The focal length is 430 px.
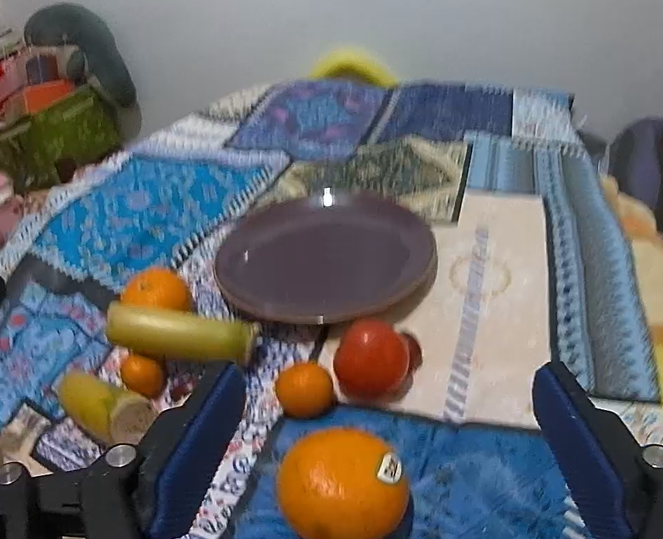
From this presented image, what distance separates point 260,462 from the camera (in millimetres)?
238

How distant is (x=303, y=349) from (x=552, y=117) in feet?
1.687

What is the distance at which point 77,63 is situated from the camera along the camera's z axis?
1320mm

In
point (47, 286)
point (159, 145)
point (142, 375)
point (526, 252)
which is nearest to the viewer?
point (142, 375)

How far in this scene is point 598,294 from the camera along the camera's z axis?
12.33 inches

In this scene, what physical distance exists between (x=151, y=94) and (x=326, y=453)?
1.729 metres

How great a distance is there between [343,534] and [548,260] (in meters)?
0.290

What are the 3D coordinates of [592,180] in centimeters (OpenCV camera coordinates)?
(32.7, -11.3, 46.8)

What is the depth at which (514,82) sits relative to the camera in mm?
1272

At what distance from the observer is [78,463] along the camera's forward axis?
235 millimetres

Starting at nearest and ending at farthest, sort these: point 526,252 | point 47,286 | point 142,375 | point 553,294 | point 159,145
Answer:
point 142,375 < point 553,294 < point 526,252 < point 47,286 < point 159,145

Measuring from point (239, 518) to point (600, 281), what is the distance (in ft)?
1.091

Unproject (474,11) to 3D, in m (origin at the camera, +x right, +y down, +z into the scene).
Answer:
(0.436, -0.831, 1.159)

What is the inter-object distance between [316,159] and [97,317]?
0.359 meters

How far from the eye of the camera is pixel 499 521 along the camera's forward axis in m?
0.196

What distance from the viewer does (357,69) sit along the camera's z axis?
135.0cm

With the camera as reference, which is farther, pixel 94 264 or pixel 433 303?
pixel 94 264

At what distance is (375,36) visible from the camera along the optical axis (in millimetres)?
1288

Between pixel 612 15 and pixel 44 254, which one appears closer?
pixel 44 254

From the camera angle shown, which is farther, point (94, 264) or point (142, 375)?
point (94, 264)

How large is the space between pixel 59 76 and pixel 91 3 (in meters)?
0.342

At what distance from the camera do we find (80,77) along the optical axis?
4.507 feet

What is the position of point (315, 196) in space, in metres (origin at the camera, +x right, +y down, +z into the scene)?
(-0.017, -0.076, 0.450)
